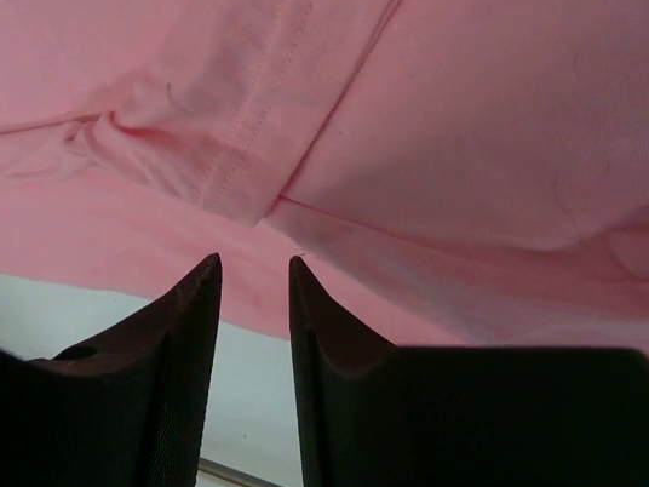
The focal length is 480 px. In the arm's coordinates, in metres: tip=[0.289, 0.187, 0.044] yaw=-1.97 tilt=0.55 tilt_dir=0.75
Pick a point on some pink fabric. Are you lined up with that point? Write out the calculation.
Pink fabric: at (413, 93)
Going straight down, the gripper lands at: (297, 214)
Offset right in the image ≈ 0.032 m
Offset up in the image ≈ 0.053 m
Image right, in the arm's axes = (cos(yaw), sin(yaw)) = (cos(-1.97), sin(-1.97)) = (-0.389, -0.921)
Image up, in the arm's axes = (-sin(yaw), cos(yaw)) = (0.921, -0.389)
Move = offset right × image right + offset up × image up = 0.032 × (-0.389, -0.921) + 0.053 × (0.921, -0.389) = (0.036, -0.050) m
Goal = tip + move = (0.289, 0.187) + (0.036, -0.050) = (0.325, 0.137) m
Distance to move = √(0.036² + (-0.050)²) = 0.062 m
Lined up (within 0.02 m)? 0.062 ≥ 0.02, so no
